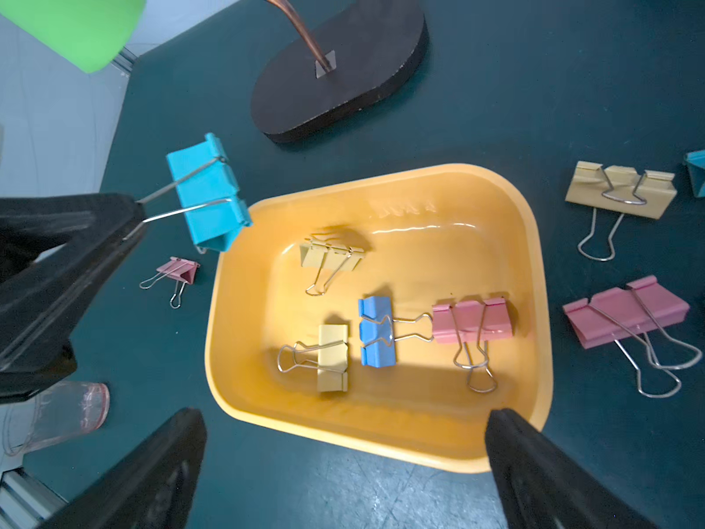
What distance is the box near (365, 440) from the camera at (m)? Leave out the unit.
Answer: 0.183
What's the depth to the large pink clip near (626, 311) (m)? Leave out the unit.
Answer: 0.192
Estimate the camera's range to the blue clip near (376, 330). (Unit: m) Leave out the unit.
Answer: 0.246
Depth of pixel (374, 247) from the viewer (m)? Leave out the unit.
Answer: 0.280
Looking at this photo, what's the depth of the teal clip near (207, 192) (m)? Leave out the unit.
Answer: 0.134
